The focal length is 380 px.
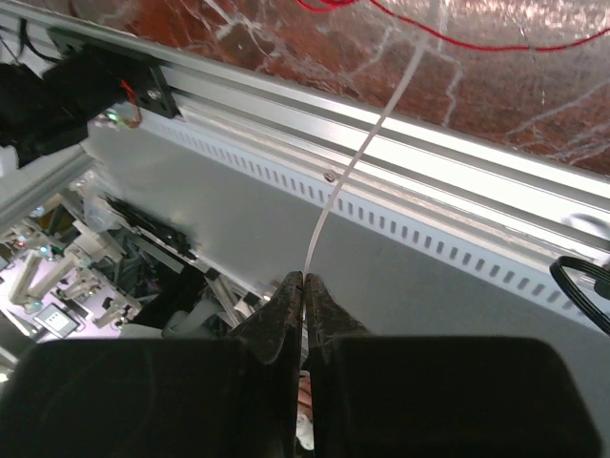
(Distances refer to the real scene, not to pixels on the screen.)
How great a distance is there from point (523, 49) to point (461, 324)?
0.273 meters

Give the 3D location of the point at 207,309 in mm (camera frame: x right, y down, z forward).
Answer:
(-485, 375, 1810)

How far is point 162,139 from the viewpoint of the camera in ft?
1.601

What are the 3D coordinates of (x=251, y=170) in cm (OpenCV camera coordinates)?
(-6.1, -6.7, 40.5)

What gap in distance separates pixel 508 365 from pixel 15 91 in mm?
446

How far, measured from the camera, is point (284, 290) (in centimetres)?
11.5

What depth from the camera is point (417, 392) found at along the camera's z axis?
0.031 meters

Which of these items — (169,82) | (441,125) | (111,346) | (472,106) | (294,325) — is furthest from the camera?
(169,82)

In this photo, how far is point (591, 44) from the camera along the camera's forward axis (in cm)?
16.1

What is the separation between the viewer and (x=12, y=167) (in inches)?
13.94

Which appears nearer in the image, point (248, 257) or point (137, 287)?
point (248, 257)

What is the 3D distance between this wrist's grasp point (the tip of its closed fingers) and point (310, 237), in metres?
0.287

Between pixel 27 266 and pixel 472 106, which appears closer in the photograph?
pixel 472 106

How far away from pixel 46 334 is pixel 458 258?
4.379 metres

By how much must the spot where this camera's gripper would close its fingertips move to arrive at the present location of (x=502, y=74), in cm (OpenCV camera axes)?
(10.6, -9.9, 4.2)

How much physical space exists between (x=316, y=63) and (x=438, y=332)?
310 mm

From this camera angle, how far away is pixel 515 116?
0.662 ft

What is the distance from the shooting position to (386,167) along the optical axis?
285 millimetres

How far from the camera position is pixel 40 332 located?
3619mm

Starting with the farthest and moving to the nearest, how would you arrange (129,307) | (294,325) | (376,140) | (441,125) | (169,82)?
(129,307) > (169,82) > (376,140) > (441,125) > (294,325)

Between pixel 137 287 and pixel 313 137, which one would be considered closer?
pixel 313 137

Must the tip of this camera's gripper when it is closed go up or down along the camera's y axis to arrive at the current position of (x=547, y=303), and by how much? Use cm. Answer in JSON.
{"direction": "down", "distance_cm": 3.7}

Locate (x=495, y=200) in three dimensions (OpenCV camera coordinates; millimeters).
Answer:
(125, -21, 247)

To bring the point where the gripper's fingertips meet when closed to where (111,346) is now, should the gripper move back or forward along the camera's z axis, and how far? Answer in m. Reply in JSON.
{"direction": "back", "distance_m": 0.115}

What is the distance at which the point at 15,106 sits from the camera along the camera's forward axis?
33.9 centimetres

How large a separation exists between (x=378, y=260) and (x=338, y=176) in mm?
108

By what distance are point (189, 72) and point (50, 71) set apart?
0.154 meters
